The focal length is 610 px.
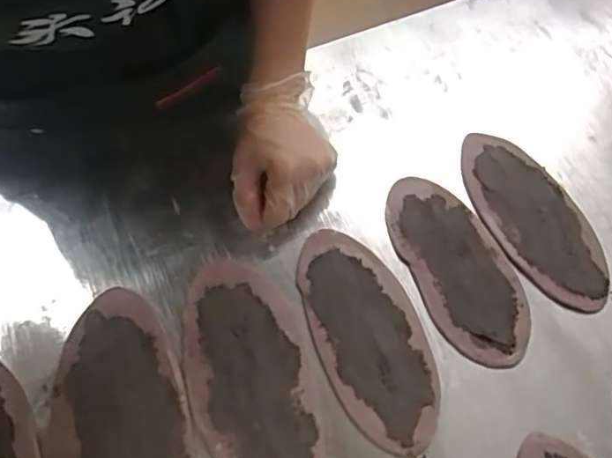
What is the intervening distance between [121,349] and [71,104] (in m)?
0.195

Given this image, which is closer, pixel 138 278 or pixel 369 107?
pixel 138 278

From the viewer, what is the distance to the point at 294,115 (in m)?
0.534

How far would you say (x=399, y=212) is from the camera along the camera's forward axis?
1.792 ft

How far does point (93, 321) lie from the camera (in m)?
0.519

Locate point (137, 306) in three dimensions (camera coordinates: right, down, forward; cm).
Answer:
(-13.6, 6.2, 52.4)

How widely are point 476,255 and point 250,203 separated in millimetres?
202

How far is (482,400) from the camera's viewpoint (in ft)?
1.580

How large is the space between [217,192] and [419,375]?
24.5 centimetres

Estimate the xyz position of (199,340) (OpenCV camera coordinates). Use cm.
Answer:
(-8.3, 8.8, 50.9)

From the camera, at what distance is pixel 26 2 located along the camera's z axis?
1.029 ft

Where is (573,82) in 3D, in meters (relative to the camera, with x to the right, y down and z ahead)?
(0.285, -0.156, 0.610)

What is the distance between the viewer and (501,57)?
629 mm

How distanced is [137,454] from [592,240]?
1.347 ft

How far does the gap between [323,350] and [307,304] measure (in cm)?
4.1

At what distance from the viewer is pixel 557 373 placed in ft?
1.590

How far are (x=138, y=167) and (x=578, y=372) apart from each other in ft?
1.401

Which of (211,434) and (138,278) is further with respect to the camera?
(138,278)

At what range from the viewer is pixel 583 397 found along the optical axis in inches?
18.73

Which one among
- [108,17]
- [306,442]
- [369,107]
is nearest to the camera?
[108,17]

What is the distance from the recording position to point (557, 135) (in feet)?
1.897

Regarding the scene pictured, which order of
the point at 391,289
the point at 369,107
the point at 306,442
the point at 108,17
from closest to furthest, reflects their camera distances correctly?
the point at 108,17, the point at 306,442, the point at 391,289, the point at 369,107
